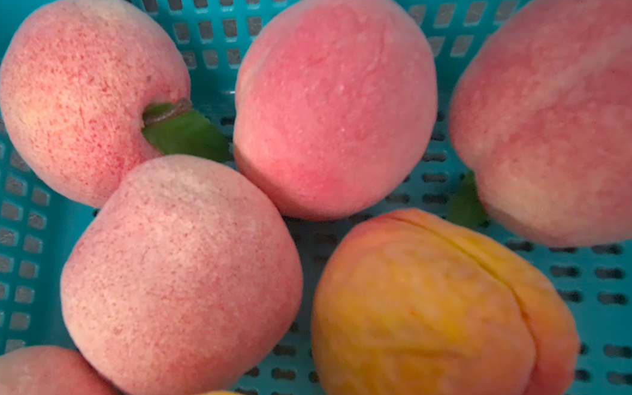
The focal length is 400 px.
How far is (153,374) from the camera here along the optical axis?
0.100 metres

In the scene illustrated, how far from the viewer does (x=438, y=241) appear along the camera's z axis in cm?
12.7

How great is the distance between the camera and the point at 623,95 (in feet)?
0.430

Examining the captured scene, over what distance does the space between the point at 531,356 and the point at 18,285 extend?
18.0 centimetres

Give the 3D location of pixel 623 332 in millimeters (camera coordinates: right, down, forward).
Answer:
(110, 49, 176)

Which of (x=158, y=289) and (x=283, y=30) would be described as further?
(x=283, y=30)

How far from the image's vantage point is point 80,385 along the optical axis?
103mm

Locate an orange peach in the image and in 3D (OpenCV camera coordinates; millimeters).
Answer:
(435,337), at (28, 33, 107)

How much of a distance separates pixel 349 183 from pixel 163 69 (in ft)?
0.245

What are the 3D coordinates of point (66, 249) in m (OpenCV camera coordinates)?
(-0.118, 0.022, 0.169)

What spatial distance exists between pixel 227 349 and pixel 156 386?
0.075ft

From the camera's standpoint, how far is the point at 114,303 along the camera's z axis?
0.099 m

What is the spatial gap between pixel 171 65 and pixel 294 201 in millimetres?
65

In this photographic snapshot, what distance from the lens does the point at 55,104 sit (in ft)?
0.382

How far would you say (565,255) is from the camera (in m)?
0.183

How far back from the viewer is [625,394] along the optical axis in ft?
0.556

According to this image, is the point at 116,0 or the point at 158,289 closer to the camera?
the point at 158,289
